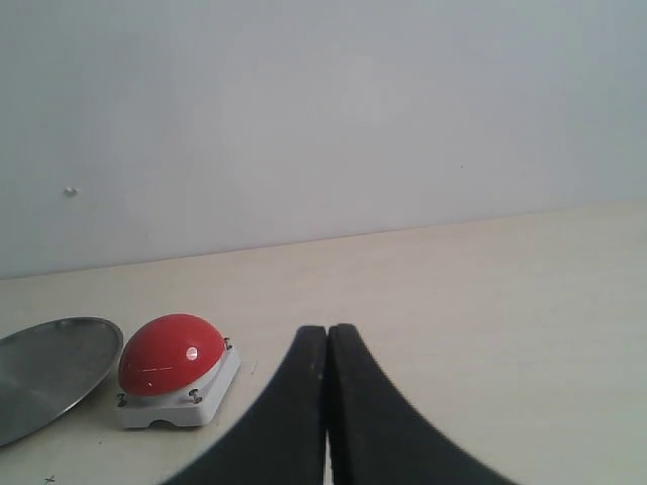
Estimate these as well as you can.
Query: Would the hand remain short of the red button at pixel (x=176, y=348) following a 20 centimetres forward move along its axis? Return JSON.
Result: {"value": true}
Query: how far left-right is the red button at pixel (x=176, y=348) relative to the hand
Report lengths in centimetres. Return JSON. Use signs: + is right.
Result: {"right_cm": -11.9}
